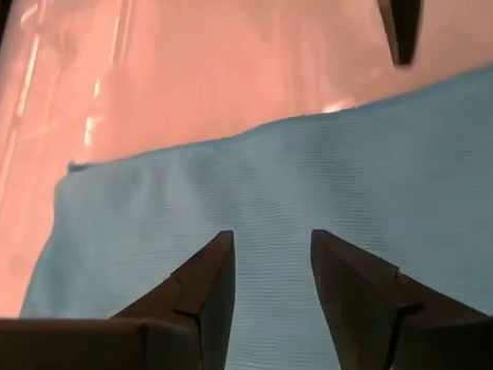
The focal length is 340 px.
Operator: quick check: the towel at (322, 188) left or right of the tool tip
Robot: Right
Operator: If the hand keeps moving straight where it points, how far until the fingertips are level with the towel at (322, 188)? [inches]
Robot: Roughly 3.2 inches
